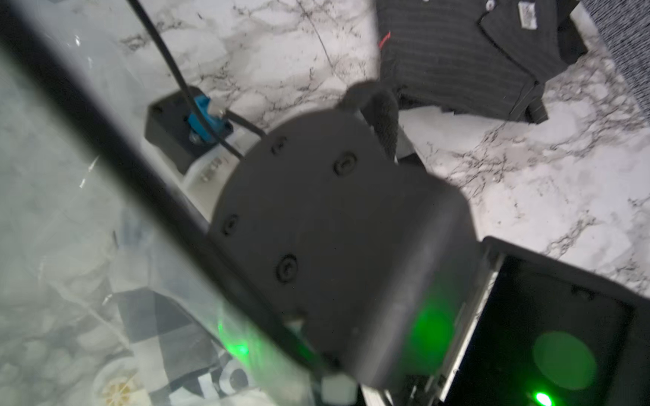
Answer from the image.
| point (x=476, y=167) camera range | 12.0 in |
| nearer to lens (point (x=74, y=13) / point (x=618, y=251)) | point (x=74, y=13) |
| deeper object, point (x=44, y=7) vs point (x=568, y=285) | point (x=44, y=7) |
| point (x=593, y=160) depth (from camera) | 12.9 in |
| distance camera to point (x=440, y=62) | 11.9 in |
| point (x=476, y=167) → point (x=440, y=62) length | 5.0 in |
